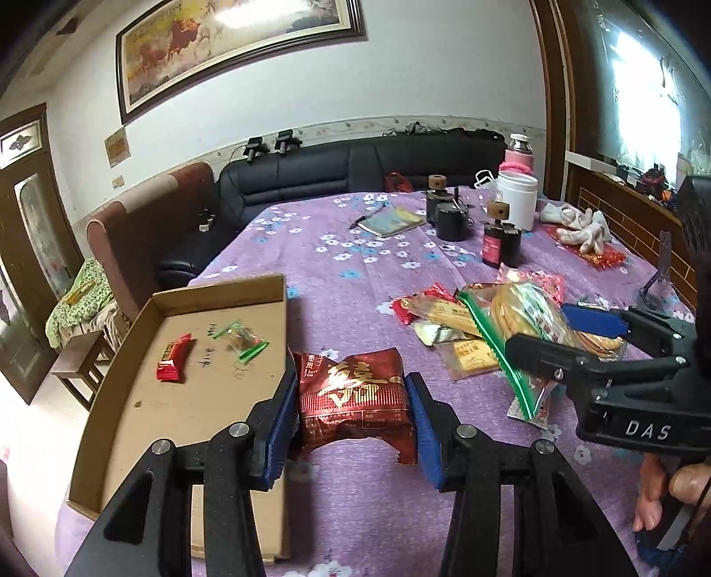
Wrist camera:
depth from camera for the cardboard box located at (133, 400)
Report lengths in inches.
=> 8.5 in.
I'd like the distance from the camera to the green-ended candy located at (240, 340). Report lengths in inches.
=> 10.4 in.
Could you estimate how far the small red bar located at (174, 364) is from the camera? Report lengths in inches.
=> 9.4 in.
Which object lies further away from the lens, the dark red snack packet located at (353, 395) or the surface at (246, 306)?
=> The surface at (246, 306).
